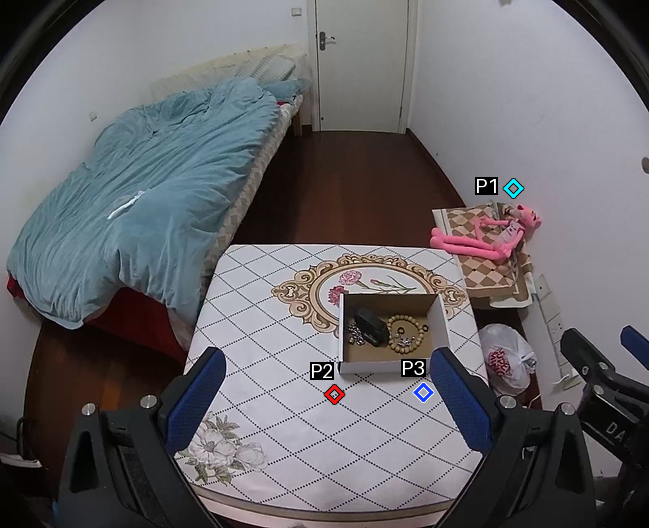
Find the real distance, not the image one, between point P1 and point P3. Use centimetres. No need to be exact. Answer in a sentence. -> It comes to 99 centimetres.
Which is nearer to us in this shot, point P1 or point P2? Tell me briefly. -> Looks like point P2.
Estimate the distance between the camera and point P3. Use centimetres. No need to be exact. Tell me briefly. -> Roughly 37 centimetres from the viewpoint.
